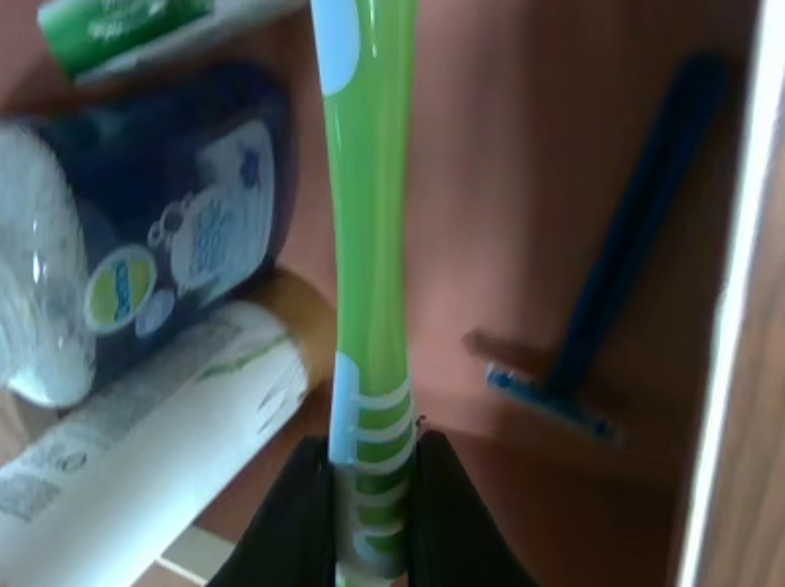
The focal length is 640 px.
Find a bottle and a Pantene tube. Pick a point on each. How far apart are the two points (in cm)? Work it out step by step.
Bottle: pixel (107, 209), depth ≈ 15.3 cm
Pantene tube: pixel (64, 526), depth ≈ 14.8 cm
Gap across the image ≈ 7.5 cm
Depth gap = 15.3 − 14.8 = 0.5 cm
Distance = √(gap across the image² + depth gap²) = √(7.5² + 0.5²) = 7.5 cm
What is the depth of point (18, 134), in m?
0.14
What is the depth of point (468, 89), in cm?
18.7
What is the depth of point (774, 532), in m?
0.19
